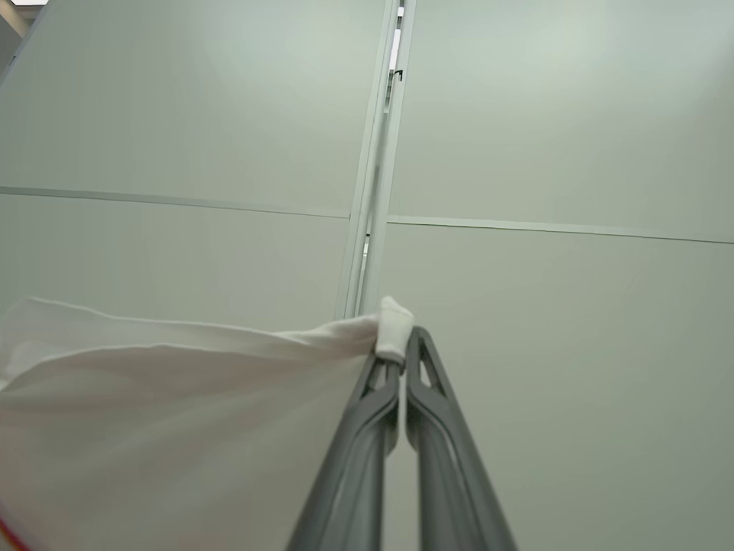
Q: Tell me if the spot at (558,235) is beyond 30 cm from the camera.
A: Yes.
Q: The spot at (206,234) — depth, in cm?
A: 80.0 cm.
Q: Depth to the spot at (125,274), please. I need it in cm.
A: 78.1 cm.
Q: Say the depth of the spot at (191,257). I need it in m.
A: 0.783 m.
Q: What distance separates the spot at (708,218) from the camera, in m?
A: 0.696 m.
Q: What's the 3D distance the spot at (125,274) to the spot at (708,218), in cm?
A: 116.9 cm.
